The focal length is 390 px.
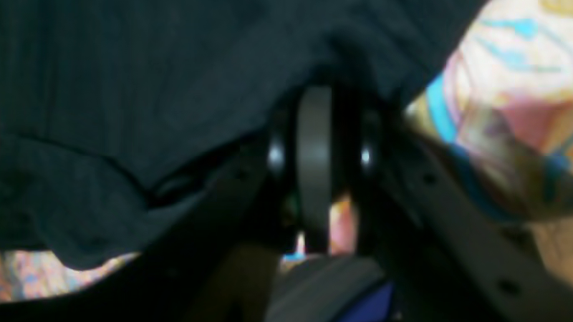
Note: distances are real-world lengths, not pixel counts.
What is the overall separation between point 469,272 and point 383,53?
0.213 feet

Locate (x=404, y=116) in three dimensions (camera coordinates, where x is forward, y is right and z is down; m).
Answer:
(0.105, 0.033, -0.012)

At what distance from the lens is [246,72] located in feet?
0.45

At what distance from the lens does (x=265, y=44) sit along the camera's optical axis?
5.08 inches

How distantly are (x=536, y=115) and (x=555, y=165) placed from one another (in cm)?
1.3

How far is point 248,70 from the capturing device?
0.445 ft

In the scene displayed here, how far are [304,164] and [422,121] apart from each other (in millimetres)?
37

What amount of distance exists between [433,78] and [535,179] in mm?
36

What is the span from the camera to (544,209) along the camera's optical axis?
9.2 cm

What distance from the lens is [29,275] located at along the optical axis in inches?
18.54

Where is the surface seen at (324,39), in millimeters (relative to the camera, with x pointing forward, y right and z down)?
(111, 11, -35)

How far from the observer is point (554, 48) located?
3.25 inches

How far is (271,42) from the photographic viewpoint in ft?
0.41

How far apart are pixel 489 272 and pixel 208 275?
4.2cm

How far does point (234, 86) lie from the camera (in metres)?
0.14

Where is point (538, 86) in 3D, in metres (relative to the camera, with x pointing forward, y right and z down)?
(0.087, 0.060, -0.018)

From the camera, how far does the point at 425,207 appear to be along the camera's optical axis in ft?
0.23
